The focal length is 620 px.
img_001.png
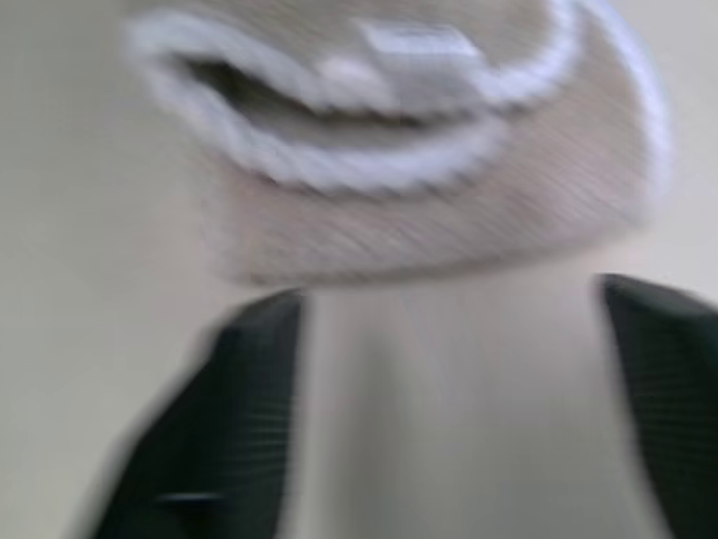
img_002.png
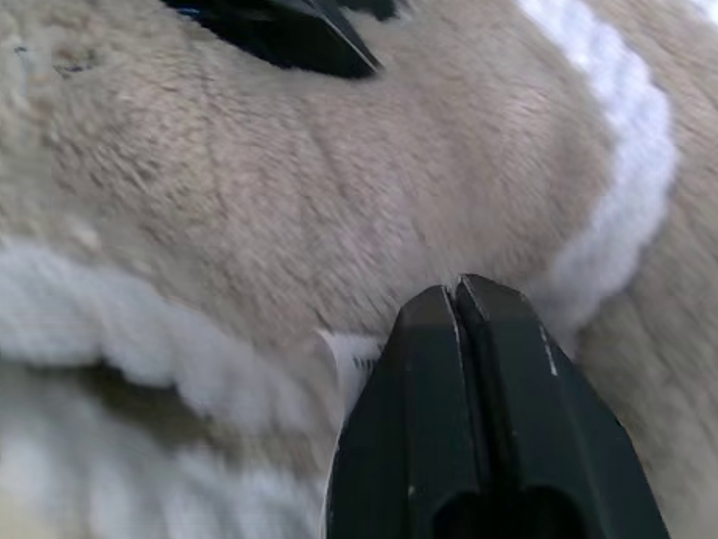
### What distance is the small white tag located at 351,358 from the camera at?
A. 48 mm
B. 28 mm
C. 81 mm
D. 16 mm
C

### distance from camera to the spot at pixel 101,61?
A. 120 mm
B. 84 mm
B

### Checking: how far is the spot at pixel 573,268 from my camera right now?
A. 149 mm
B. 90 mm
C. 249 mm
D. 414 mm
B

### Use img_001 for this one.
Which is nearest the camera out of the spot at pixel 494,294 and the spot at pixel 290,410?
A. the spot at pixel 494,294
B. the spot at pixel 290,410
B

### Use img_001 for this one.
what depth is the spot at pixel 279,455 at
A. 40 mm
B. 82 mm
B

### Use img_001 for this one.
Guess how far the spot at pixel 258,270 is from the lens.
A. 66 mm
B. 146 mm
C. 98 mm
B

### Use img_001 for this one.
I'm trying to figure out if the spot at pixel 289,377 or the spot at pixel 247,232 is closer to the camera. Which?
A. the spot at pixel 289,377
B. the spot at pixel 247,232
A

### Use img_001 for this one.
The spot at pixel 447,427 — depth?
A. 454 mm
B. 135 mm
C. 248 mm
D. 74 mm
B

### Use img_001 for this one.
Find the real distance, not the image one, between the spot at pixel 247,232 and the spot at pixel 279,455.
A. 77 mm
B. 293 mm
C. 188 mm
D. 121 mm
A

